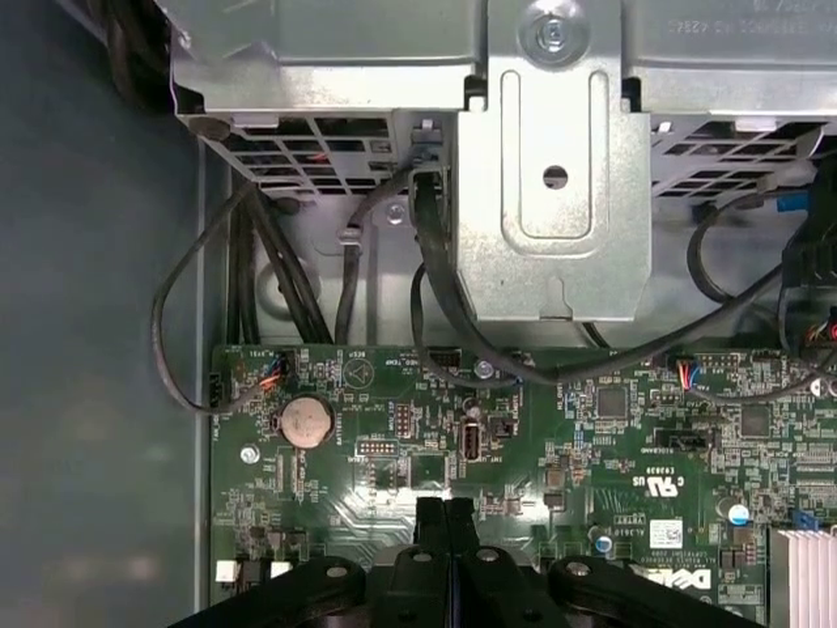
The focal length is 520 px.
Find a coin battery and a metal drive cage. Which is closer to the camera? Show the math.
Coin battery: at (306, 420), depth ≈ 20.4 cm
Metal drive cage: at (557, 196), depth ≈ 12.8 cm
Compare the depths: 12.8 < 20.4
Closer to the camera: metal drive cage
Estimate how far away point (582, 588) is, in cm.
10.3
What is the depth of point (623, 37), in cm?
13.0
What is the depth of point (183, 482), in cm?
19.3
